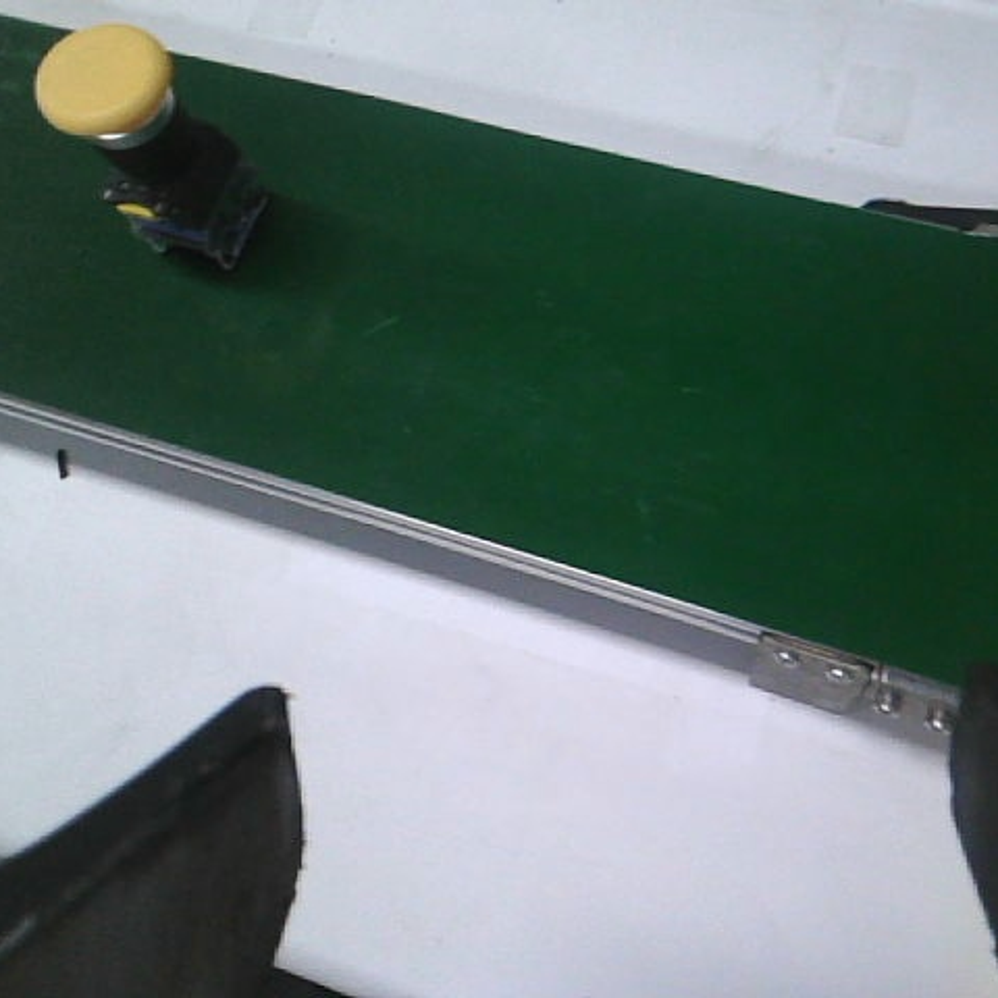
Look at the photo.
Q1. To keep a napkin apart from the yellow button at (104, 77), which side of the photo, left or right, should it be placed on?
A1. right

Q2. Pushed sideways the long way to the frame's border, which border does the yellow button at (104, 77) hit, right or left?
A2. right

